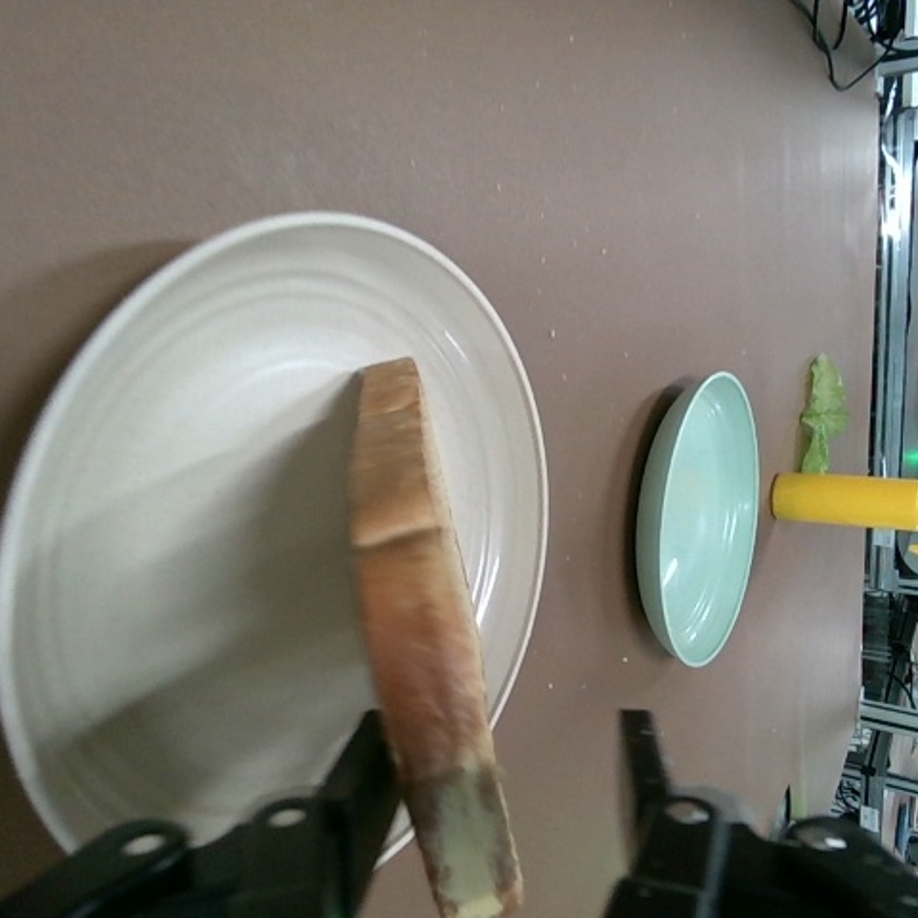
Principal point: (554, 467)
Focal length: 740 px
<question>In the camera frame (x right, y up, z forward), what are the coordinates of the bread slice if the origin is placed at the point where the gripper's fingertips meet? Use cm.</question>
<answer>(-1.3, 3.6, -3.8)</answer>
